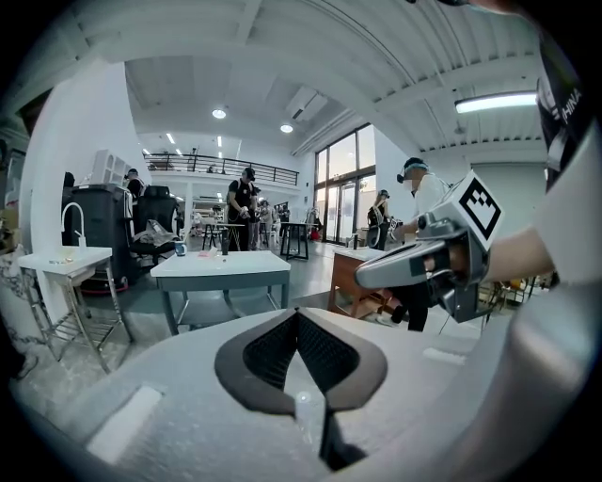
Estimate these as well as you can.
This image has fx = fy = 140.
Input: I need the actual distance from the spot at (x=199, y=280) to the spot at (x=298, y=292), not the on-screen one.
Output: 1.16 m.
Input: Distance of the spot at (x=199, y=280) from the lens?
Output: 0.58 m.
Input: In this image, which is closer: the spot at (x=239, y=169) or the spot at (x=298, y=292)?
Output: The spot at (x=298, y=292).
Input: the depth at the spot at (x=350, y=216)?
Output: 4.75 m.
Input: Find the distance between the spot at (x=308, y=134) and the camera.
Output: 5.44 m.
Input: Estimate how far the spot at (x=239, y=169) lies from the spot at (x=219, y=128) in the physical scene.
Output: 2.05 m.
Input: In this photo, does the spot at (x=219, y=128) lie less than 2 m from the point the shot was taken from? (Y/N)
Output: N.
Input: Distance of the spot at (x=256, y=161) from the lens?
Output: 5.87 m.
